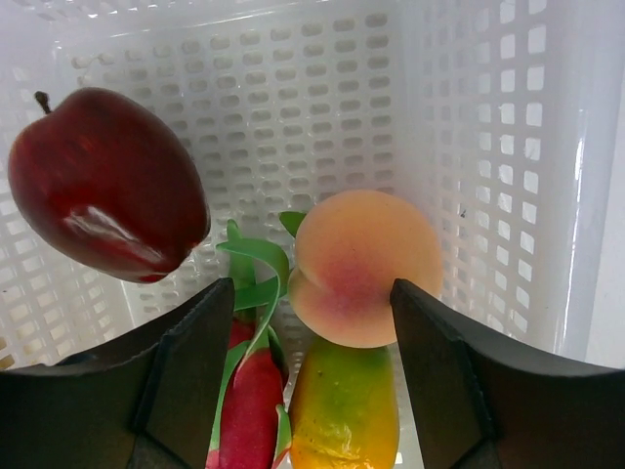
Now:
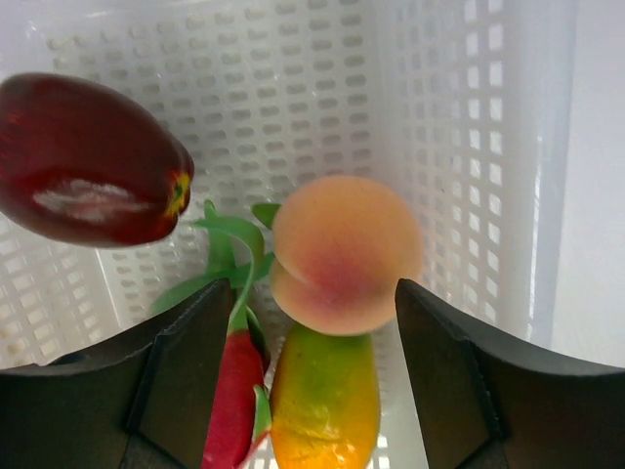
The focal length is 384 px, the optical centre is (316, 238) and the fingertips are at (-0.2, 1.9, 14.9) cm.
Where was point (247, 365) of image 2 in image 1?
[268, 384]
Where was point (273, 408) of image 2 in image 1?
[294, 427]
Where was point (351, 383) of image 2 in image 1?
[371, 403]
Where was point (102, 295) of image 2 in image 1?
[121, 308]
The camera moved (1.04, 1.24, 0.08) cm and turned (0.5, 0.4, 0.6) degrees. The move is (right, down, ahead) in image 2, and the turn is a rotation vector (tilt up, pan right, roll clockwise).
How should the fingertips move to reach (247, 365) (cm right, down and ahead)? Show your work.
In image 1: (268, 384)
Lens distortion: small
Corrected for the turn = (268, 384) rotated by (-0.5, -0.4, -0.6) degrees = (267, 388)
Parallax in y = 388 − 365 = 23 px
Pixels from centre = 388 − 238 = 150 px
Depth = (focal length × move down − pixels from centre × move ahead) / parallax = (384 × 1.24 − 150 × 0.08) / 23 = (476.16 − 12) / 23 = 464.16 / 23 = 20.2 cm
Right of the camera = (x − centre x) × depth / focal length = (247 − 316) × 20.2 / 384 = -3.6 cm
Down from the camera = (y − centre y) × depth / focal length = (365 − 238) × 20.2 / 384 = 6.7 cm
From the fingertips = (right, down, depth) − fingertips = (-3.6, 6.7, 20.2) − (-0.2, 1.9, 14.9) = (-3.4, 4.8, 5.3) cm
Is that point where the fingertips would close? no
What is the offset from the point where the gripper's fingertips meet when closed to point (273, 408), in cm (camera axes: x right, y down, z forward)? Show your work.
In image 1: (294, 427)
Lens distortion: small
Corrected for the turn = (294, 427) rotated by (-0.5, -0.4, -0.6) degrees = (293, 431)
Parallax in y = 431 − 408 = 23 px
Pixels from centre = 431 − 238 = 193 px
Depth = (focal length × move down − pixels from centre × move ahead) / parallax = (384 × 1.24 − 193 × 0.08) / 23 = (476.16 − 15.44) / 23 = 460.72 / 23 = 20.0 cm
Right of the camera = (x − centre x) × depth / focal length = (273 − 316) × 20.0 / 384 = -2.2 cm
Down from the camera = (y − centre y) × depth / focal length = (408 − 238) × 20.0 / 384 = 8.9 cm
From the fingertips = (right, down, depth) − fingertips = (-2.2, 8.9, 20.0) − (-0.2, 1.9, 14.9) = (-2.0, 7.0, 5.1) cm
Is that point where the fingertips would close? no
